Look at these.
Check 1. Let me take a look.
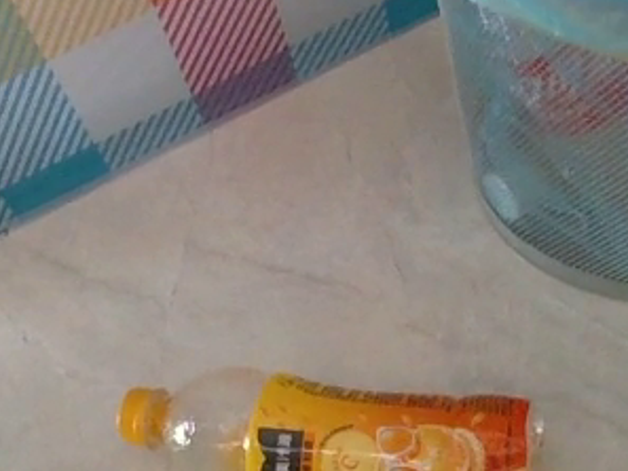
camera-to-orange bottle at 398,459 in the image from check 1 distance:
14.3 inches
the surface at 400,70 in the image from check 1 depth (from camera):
23.9 inches
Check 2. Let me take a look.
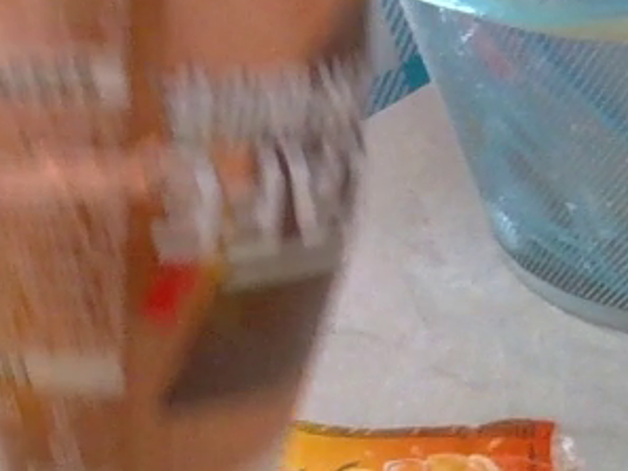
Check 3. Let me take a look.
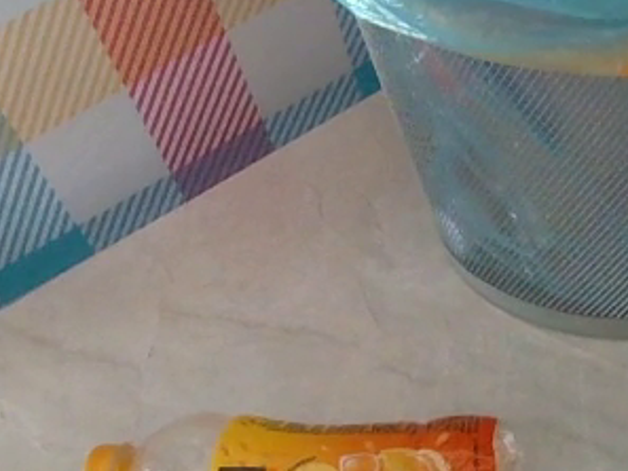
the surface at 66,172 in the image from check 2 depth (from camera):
2.8 inches
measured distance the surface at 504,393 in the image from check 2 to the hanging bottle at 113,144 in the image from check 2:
14.4 inches
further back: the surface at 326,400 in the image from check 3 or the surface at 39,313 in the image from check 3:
the surface at 39,313 in the image from check 3
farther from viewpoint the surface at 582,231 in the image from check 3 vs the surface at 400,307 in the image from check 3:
the surface at 400,307 in the image from check 3
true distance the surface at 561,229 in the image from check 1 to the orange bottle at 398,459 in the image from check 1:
5.9 inches
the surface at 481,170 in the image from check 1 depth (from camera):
18.4 inches
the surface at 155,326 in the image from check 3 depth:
20.9 inches
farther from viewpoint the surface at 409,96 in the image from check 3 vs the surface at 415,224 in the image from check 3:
the surface at 415,224 in the image from check 3
